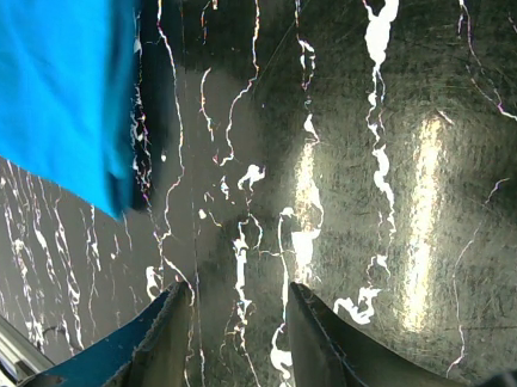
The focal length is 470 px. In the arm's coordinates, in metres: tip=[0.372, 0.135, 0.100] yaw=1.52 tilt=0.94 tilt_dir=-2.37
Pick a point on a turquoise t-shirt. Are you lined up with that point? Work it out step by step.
Turquoise t-shirt: at (11, 49)
Spot straight below the gripper: (380, 234)
Offset right in the image ≈ -0.254 m
Offset up in the image ≈ 0.093 m
Image right, in the arm's axes = (cos(yaw), sin(yaw)) = (cos(1.52), sin(1.52)) = (0.051, 0.999)
Image up, in the arm's axes = (-sin(yaw), cos(yaw)) = (-0.999, 0.051)
Move = offset right × image right + offset up × image up = -0.254 × (0.051, 0.999) + 0.093 × (-0.999, 0.051) = (-0.106, -0.249) m
Goal = tip + move = (0.372, 0.135) + (-0.106, -0.249) = (0.266, -0.114) m
Length of the move = √((-0.106)² + (-0.249)²) = 0.271 m
Lined up (within 0.02 m)? 0.271 ≥ 0.02, so no
